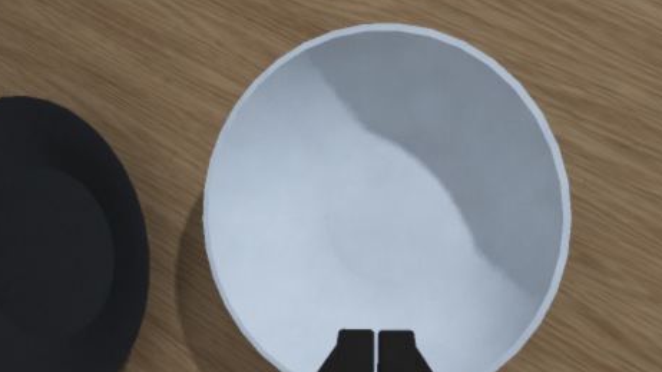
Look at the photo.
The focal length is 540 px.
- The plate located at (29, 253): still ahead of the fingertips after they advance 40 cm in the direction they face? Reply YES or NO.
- NO
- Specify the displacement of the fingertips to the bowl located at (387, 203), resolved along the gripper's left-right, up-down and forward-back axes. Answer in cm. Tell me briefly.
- Approximately 0.5 cm right, 0.1 cm up and 16.0 cm forward.
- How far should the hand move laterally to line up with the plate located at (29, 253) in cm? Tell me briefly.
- About 22.8 cm left, I think.
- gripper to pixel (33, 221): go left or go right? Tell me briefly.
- Pretty sure it's left.
